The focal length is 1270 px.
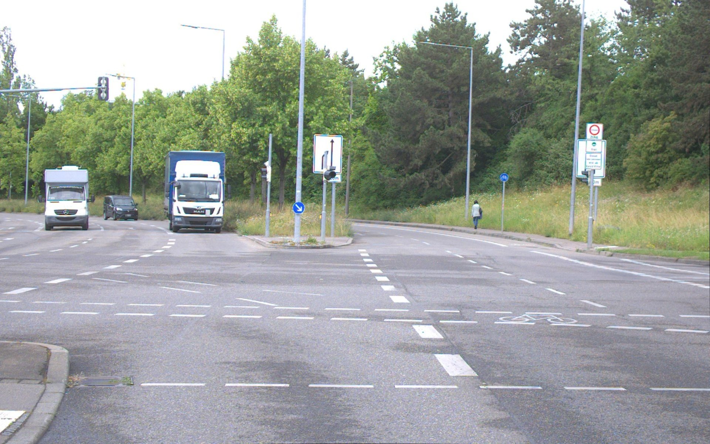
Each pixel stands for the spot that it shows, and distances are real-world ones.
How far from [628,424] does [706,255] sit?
29145 mm

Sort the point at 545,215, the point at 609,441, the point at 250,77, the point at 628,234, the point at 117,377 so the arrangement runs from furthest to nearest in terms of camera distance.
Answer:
the point at 545,215 → the point at 250,77 → the point at 628,234 → the point at 117,377 → the point at 609,441

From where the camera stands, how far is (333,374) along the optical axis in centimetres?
1102

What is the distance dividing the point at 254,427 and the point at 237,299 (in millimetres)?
11179

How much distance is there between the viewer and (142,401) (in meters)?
9.40

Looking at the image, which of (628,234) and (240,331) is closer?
(240,331)

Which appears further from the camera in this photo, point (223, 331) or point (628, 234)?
point (628, 234)

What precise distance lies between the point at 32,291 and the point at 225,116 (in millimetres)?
49370

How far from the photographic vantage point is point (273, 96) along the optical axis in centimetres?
6267

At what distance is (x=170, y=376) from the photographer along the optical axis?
10.8 metres

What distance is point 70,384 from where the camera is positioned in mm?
10090

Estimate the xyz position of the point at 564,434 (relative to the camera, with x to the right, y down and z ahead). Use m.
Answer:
(1.41, 1.44, 8.44)

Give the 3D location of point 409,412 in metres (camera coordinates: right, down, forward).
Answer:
(0.41, 1.41, 9.21)

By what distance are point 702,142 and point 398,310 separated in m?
55.7

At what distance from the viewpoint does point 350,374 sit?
11121 millimetres

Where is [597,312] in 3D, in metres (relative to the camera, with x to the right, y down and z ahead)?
(3.52, 1.35, 18.24)

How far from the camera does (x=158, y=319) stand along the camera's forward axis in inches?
626

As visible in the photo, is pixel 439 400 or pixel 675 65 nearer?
pixel 439 400

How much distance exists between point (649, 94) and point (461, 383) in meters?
69.1

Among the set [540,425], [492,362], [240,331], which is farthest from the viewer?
[240,331]

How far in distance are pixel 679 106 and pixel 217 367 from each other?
64516 mm

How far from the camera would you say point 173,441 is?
313 inches

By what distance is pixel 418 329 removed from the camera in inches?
591
